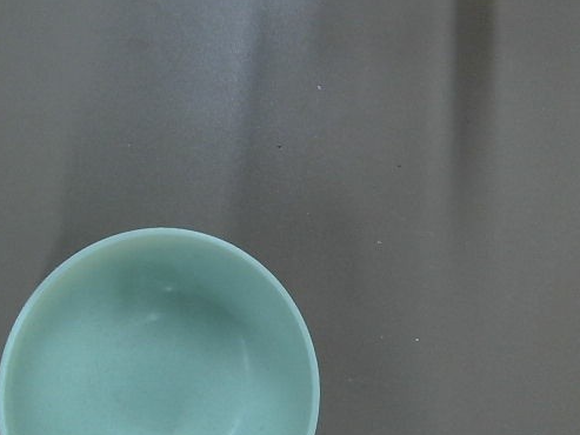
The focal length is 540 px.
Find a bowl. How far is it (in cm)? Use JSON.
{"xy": [159, 365], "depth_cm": 28.0}
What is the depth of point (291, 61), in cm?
32.3
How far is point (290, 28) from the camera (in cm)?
32.8
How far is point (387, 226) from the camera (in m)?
0.305
